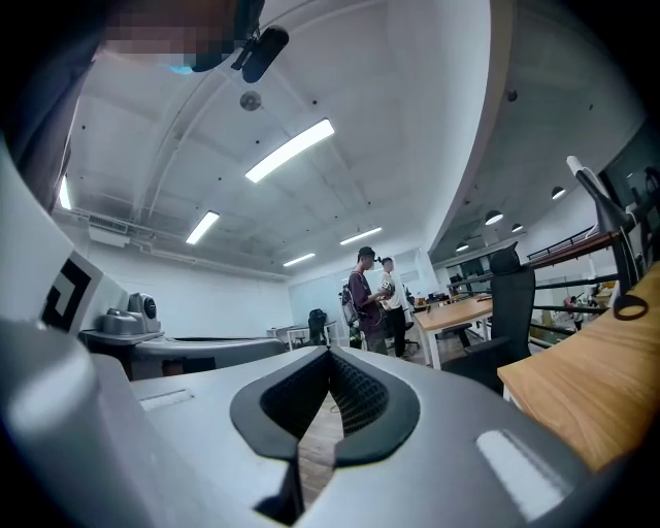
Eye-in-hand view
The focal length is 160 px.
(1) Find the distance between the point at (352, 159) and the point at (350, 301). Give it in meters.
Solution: 2.642 m.
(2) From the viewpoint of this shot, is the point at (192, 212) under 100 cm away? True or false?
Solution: False.
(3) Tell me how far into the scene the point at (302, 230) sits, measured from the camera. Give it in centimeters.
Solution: 472.2 cm.
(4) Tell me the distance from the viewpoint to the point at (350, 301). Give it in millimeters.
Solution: 1592 mm.
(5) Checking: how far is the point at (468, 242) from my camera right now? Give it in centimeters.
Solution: 442.1 cm.
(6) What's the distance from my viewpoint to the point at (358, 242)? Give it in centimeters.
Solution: 529.4 cm.
